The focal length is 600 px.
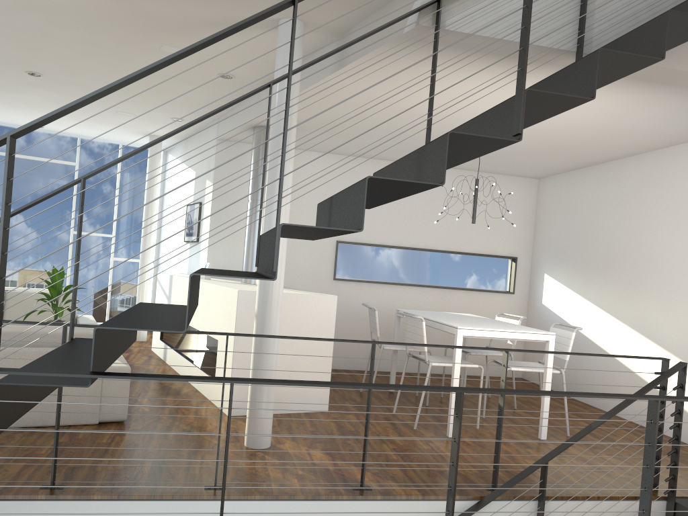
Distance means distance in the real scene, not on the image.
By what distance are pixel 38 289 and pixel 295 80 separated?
5.48m

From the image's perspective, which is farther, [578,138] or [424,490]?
[578,138]

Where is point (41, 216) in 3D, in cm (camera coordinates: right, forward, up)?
(-374, 736, 71)

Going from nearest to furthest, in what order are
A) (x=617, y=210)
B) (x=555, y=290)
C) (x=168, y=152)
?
(x=617, y=210)
(x=555, y=290)
(x=168, y=152)

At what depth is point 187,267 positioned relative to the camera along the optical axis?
21.5ft

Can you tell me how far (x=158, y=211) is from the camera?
7949 millimetres

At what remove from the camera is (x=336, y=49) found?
2.64 meters

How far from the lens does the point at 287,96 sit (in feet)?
5.72

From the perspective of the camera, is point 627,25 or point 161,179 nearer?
point 627,25

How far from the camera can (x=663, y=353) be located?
14.9 feet

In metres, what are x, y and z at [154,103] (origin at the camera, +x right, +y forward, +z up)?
(-1.72, 5.43, 1.55)

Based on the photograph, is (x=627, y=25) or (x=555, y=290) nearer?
(x=627, y=25)

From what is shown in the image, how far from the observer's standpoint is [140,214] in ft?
25.9

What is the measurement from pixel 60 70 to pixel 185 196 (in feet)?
7.59

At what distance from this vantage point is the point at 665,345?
4526mm

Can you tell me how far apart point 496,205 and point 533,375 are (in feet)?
6.11

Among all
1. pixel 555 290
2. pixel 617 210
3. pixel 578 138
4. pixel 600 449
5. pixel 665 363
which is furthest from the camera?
pixel 555 290

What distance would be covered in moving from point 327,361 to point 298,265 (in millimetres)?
1908

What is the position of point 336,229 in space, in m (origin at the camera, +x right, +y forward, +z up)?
(-0.02, 1.77, 0.13)

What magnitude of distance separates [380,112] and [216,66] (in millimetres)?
1215

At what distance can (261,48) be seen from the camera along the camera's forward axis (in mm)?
3800

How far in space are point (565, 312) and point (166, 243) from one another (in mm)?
4805

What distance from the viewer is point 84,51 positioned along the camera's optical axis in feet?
13.6
